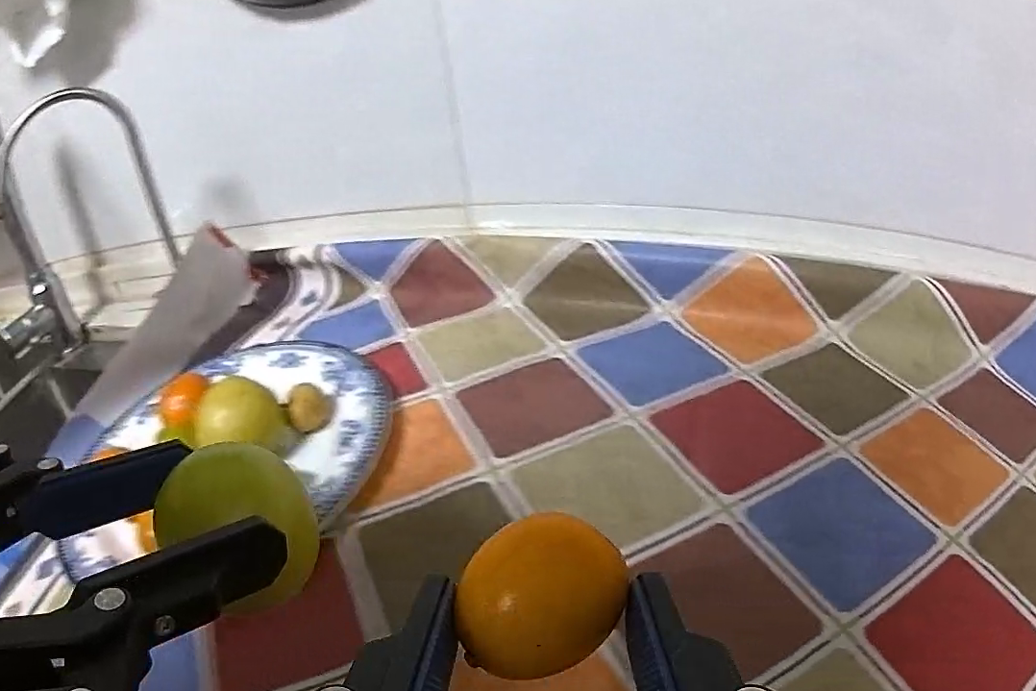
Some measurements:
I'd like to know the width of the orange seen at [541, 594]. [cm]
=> ~3.1 centimeters.
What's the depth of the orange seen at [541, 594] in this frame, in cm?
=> ~10.8 centimeters.
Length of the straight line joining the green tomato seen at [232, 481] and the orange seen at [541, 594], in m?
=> ~0.093 meters.
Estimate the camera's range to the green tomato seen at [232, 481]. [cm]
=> ~14.5 centimeters.
